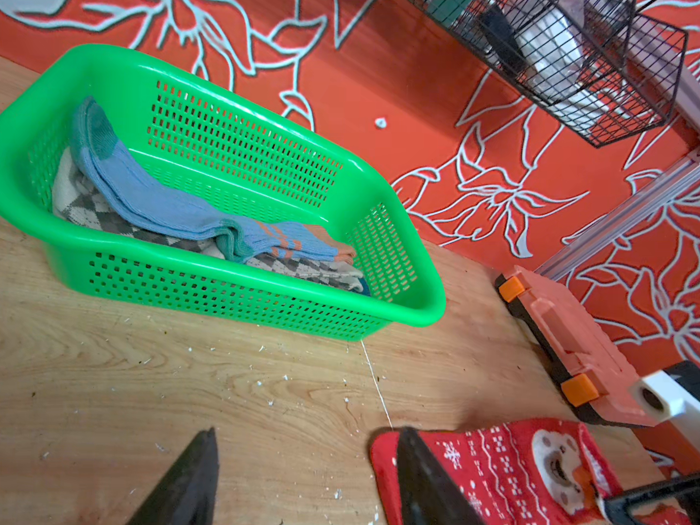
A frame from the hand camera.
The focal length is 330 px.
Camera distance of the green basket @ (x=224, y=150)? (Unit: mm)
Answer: Around 405 mm
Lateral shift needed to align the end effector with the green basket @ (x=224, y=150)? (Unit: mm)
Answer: Left 97 mm
